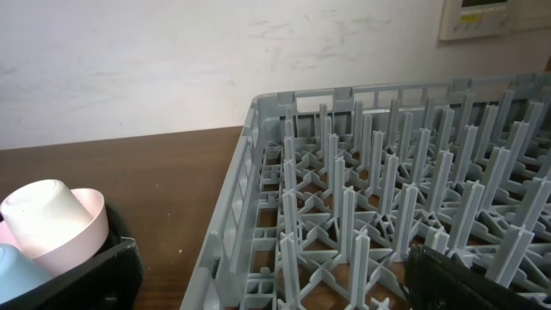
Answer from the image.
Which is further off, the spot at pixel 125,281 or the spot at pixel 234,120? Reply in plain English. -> Looks like the spot at pixel 234,120.
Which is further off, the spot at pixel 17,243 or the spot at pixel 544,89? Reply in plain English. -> Looks like the spot at pixel 544,89.
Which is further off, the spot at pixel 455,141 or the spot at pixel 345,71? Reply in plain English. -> Looks like the spot at pixel 345,71.
